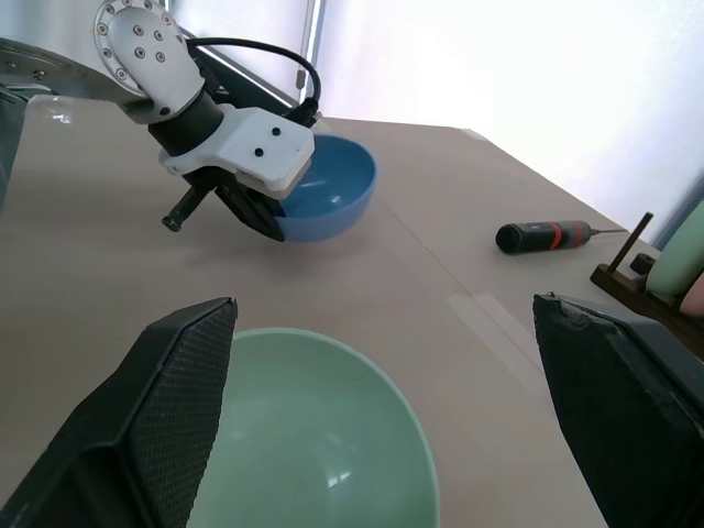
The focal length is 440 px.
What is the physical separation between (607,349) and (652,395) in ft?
0.036

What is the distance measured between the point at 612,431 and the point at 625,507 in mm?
11

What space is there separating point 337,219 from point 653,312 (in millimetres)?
380

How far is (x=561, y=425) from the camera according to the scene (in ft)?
0.286

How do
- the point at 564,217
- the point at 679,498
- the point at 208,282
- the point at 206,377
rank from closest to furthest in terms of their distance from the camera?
the point at 679,498 → the point at 206,377 → the point at 208,282 → the point at 564,217

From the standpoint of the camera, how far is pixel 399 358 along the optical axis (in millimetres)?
337

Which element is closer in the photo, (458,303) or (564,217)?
(458,303)

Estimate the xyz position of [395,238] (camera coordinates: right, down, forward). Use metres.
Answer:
(0.055, -0.028, 0.483)

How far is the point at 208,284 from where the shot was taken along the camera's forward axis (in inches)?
13.55

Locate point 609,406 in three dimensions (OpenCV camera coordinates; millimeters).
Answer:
(43, 23, 71)

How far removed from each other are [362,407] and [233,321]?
0.508 feet

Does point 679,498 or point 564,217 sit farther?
point 564,217

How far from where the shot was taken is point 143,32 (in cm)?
24.0

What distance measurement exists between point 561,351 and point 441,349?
0.276 m

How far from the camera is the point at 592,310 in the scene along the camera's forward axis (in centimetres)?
8.1

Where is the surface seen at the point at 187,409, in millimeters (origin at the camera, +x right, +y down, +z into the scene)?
(-27, 25, 73)

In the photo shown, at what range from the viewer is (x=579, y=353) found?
0.080 metres

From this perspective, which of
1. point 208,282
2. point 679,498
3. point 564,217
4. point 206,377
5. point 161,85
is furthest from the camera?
point 564,217

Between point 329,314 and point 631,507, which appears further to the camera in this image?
point 329,314

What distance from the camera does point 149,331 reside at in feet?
0.255

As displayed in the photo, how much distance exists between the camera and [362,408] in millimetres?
239

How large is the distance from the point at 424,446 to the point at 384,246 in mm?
271

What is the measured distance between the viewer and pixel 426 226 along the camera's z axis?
0.526 meters
